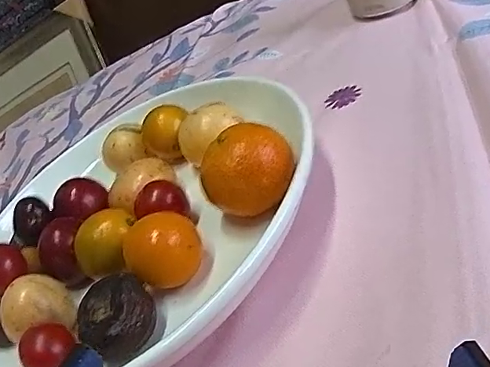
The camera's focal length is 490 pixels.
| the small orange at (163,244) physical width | 3.8 centimeters |
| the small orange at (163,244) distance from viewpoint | 21.2 centimeters |
